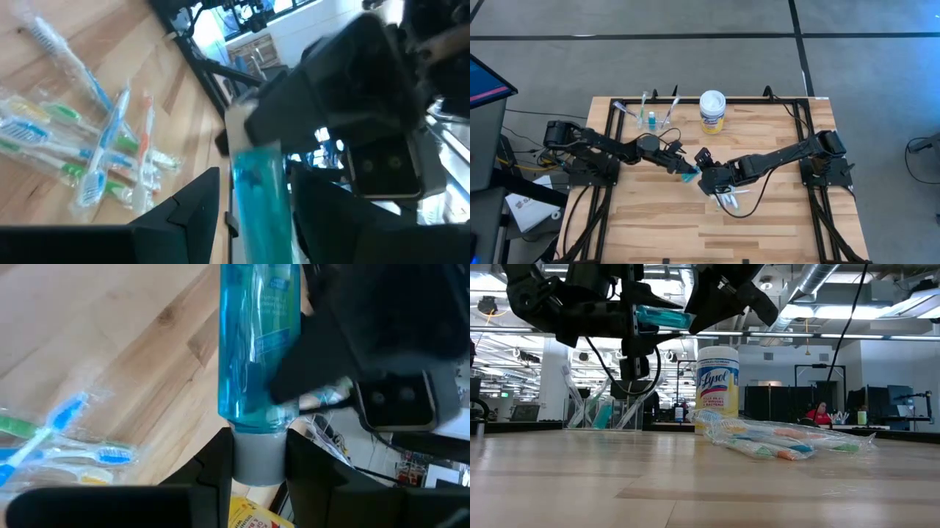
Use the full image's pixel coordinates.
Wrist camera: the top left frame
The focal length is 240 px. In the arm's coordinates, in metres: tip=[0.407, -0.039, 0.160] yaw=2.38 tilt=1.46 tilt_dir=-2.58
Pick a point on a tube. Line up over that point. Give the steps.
Tube: at (258, 198)
Going straight down, the gripper lands at: (8, 257)
Offset right in the picture ≈ 0.000 m
Offset up in the picture ≈ -0.013 m (measured parallel to the ground, though from here the point appears above the landing spot)
Picture right, in the arm's axes = (cos(yaw), sin(yaw)) = (cos(2.38), sin(2.38)) = (-0.724, 0.690)
Picture up, in the arm's axes = (-sin(yaw), cos(yaw)) = (-0.690, -0.724)
Move = offset right × picture right + offset up × picture up = 0.000 × (-0.724, 0.690) + (-0.013) × (-0.690, -0.724) = (0.009, 0.009) m
Goal = tip + move = (0.407, -0.039) + (0.009, 0.009) = (0.416, -0.030) m
Distance to move = √(0.009² + 0.009²) = 0.013 m
Lined up before the move (within 0.02 m)? 0.013 < 0.02, so yes
